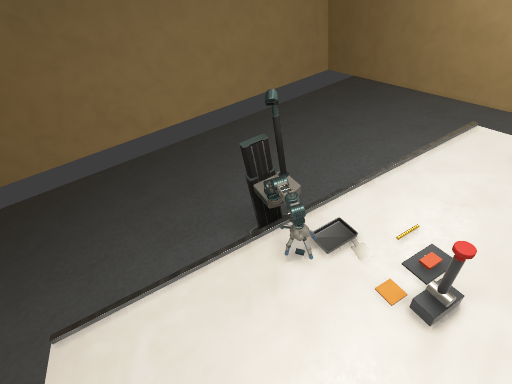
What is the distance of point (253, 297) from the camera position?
4.324 ft

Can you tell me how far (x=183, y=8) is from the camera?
4.773 meters

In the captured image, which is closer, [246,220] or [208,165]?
[246,220]

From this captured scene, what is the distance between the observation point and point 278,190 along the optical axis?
1.425 meters

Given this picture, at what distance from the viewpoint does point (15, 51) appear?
161.12 inches

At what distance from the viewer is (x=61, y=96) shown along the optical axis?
15.223 ft

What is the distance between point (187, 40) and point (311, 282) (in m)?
5.375

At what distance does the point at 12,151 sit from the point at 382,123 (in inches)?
261.69

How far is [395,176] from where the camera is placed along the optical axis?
1.826m

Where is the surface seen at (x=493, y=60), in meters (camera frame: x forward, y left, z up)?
(3.696, -3.452, 1.911)

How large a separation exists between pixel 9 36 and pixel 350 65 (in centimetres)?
650.9

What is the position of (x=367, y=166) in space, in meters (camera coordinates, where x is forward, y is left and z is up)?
(3.400, -1.491, 0.341)

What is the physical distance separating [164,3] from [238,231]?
4471 millimetres

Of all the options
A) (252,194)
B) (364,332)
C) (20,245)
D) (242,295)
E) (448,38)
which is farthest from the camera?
(448,38)

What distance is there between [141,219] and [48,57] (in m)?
3.419

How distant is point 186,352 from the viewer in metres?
1.172

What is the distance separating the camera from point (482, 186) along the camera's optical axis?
1.611m

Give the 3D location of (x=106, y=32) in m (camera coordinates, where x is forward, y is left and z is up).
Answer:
(4.464, 2.624, 2.800)

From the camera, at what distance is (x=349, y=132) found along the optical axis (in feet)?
13.625

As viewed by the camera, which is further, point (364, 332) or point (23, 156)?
point (23, 156)

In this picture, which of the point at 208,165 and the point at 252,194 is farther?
the point at 208,165

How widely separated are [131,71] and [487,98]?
614.2 centimetres

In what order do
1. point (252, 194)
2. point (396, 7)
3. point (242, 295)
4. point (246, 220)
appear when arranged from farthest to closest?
point (396, 7) > point (246, 220) > point (252, 194) > point (242, 295)
